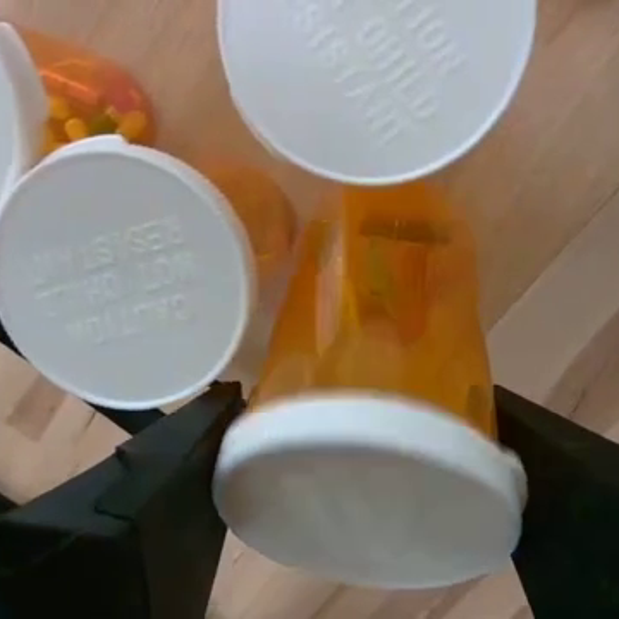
Question: Across, is the white cap at (x=370, y=492) bigger than 0.84 inches?
1) No
2) Yes
Answer: 2) Yes

